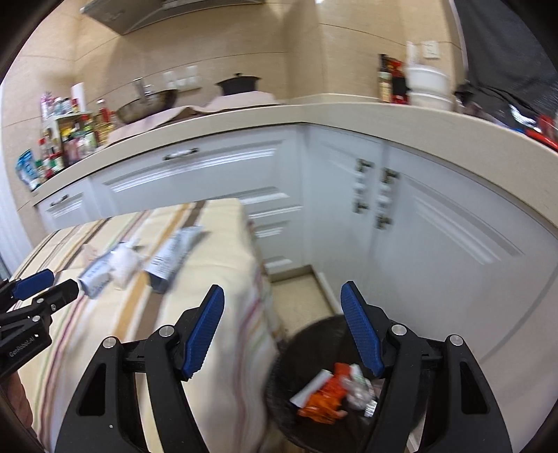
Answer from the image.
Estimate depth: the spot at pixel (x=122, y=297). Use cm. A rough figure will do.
21

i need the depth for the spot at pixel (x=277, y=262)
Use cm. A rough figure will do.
94

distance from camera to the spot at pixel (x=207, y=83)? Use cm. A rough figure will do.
90

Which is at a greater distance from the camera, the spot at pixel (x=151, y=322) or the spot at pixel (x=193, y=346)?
spot at pixel (x=151, y=322)

